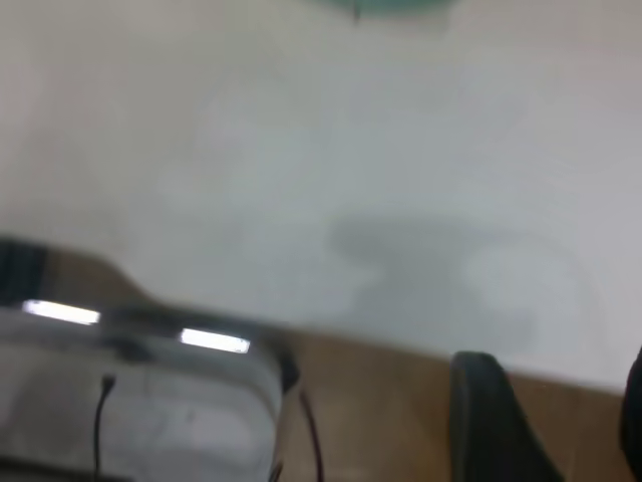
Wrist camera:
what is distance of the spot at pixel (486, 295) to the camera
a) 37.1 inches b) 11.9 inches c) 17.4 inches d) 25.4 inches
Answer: c
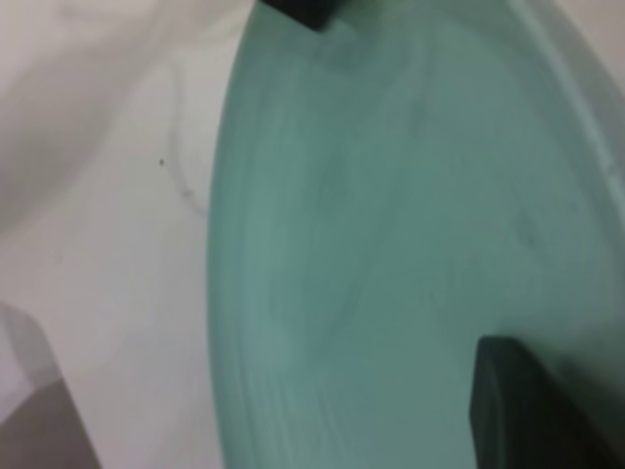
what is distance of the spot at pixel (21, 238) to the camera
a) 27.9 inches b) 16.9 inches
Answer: b
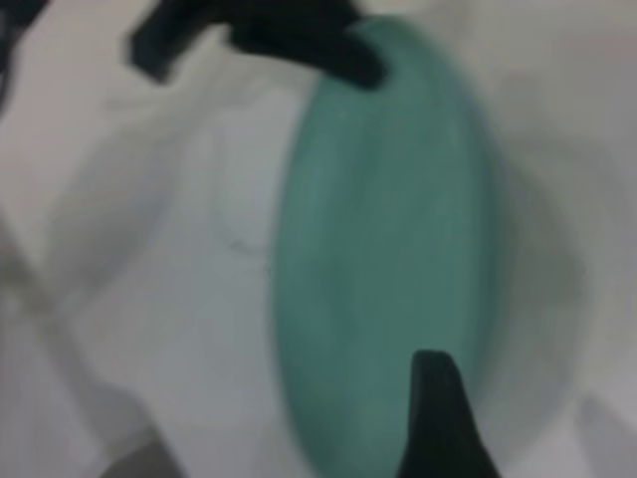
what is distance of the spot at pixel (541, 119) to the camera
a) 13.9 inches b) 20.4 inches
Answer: a
